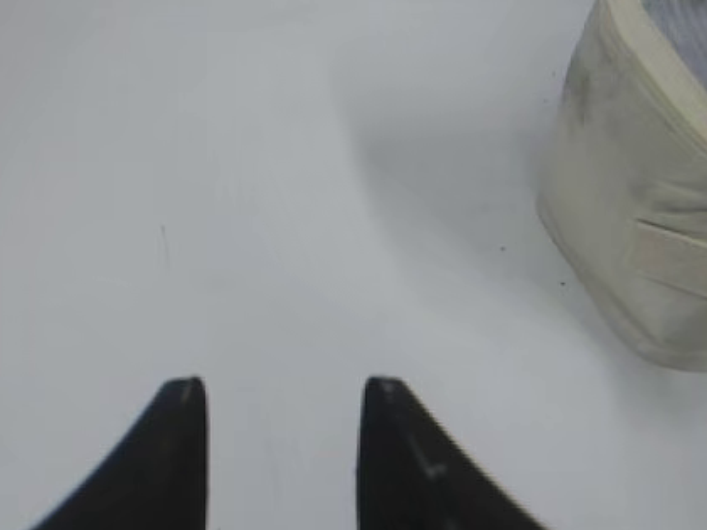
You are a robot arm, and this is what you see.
Would the gripper still be short of the bag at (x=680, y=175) after advancing 40 cm in the direction it points? nope
Which way is the bag, left or right of the gripper jaws? right
